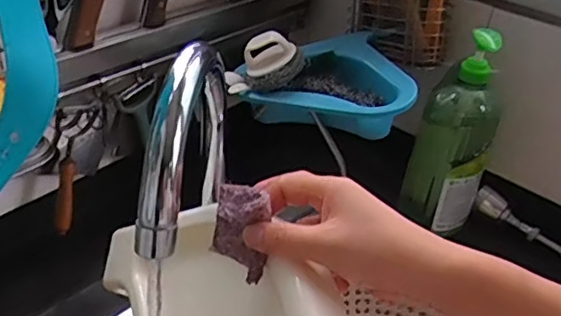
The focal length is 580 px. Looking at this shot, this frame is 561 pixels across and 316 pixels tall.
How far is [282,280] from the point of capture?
355 millimetres

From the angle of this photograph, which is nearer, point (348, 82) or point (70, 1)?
point (70, 1)

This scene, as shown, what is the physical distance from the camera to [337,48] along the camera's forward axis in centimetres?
78.2

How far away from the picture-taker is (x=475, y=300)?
330mm

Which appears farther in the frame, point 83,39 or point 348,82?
point 348,82

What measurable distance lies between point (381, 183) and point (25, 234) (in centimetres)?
61.8

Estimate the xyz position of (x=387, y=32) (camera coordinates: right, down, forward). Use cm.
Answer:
(14.6, -17.2, 79.3)

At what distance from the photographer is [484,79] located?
2.329 feet

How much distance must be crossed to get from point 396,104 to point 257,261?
1.180ft

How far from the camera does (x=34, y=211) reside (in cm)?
80.9

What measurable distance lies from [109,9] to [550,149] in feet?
2.13

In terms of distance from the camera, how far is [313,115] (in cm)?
71.3

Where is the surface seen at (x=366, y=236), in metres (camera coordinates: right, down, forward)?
(0.051, 0.046, 0.340)

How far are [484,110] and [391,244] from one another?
1.477ft

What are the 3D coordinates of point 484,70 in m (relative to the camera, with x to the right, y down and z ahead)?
(0.246, -0.106, 0.699)

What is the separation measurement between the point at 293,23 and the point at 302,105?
0.28m

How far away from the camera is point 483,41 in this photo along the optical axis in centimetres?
67.5

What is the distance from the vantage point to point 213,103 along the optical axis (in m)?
0.47

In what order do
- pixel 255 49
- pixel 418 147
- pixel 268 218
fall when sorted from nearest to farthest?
pixel 268 218
pixel 255 49
pixel 418 147

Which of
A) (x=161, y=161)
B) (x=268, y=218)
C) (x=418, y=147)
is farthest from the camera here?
(x=418, y=147)

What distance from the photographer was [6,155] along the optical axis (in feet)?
1.34

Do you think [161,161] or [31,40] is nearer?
[161,161]

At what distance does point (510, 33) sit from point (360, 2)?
205 mm
